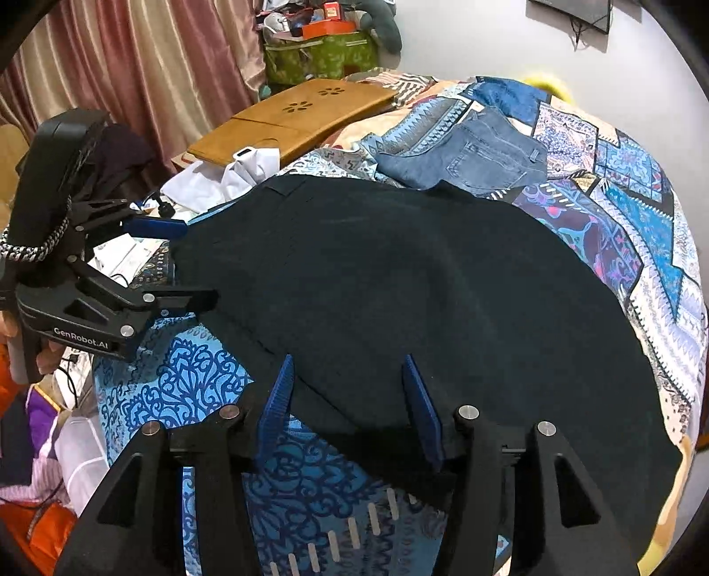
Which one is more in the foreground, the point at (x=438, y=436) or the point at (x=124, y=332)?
The point at (x=438, y=436)

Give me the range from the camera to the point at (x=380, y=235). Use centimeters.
17.8 centimetres

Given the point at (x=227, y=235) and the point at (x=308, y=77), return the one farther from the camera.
The point at (x=308, y=77)

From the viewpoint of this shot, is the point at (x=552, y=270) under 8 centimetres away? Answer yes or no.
No

